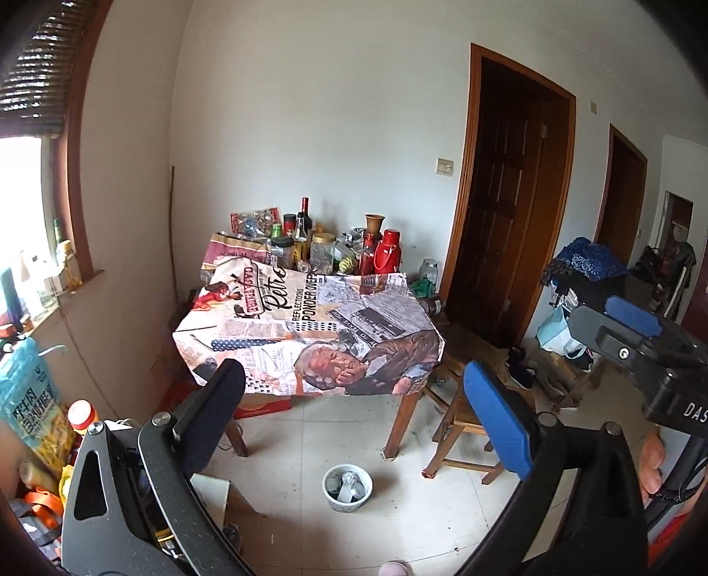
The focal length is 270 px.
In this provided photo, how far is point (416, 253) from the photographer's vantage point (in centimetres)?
143.9

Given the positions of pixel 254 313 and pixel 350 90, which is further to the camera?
pixel 350 90

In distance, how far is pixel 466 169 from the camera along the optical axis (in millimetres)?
1233

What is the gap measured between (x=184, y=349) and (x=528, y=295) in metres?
2.08

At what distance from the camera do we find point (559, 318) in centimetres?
125.6

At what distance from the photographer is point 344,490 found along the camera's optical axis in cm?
80.8

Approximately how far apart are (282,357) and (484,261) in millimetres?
2016

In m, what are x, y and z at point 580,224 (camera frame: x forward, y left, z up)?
(1.433, -1.652, 0.440)

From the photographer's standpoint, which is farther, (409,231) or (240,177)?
(409,231)

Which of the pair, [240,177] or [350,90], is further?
[240,177]

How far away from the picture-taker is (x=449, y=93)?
1056 mm

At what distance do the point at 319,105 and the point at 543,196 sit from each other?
156.3 cm

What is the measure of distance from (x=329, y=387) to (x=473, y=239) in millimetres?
2017

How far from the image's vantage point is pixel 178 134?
100.1 cm

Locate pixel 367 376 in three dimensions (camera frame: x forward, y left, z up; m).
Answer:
(0.745, -0.039, -0.259)

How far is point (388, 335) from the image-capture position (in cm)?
74.2

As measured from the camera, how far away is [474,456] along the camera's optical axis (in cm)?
105.9
